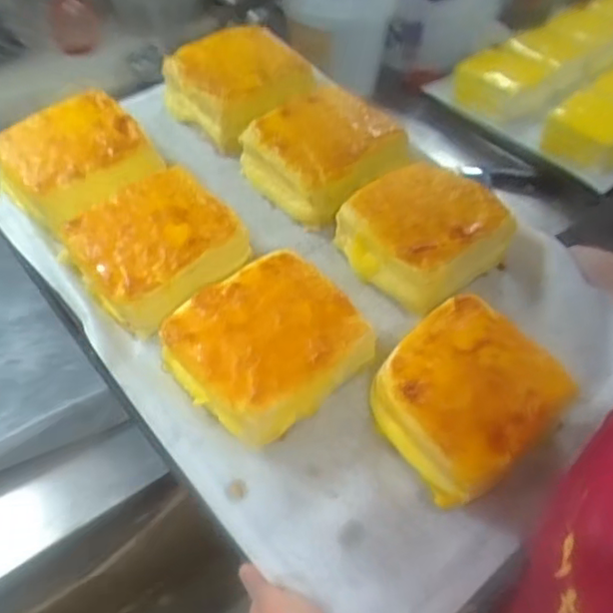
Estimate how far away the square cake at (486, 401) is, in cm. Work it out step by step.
Edges: (402, 457), (526, 335)
Physical span: about 13.0 cm
Apparent span = sqrt((526 - 402)^2 + (457 - 335)^2) = 174 px
Focal length: about 640 px
Distance = focal length * physical span / apparent span = 640 * 13.0 / 174 = 47.8 cm
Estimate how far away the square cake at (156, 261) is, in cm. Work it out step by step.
Edges: (95, 299), (222, 202)
Physical span: about 13.7 cm
Apparent span = sqrt((222 - 95)^2 + (299 - 202)^2) = 160 px
Distance = focal length * physical span / apparent span = 640 * 13.7 / 160 = 54.8 cm
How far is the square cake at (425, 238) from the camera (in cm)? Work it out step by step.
Edges: (358, 274), (486, 187)
Physical span: about 13.6 cm
Apparent span = sqrt((486 - 358)^2 + (274 - 187)^2) = 155 px
Distance = focal length * physical span / apparent span = 640 * 13.6 / 155 = 56.2 cm
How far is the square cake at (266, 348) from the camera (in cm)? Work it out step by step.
Edges: (194, 404), (337, 287)
Physical span: about 14.2 cm
Apparent span = sqrt((337 - 194)^2 + (404 - 287)^2) = 185 px
Distance = focal length * physical span / apparent span = 640 * 14.2 / 185 = 49.1 cm
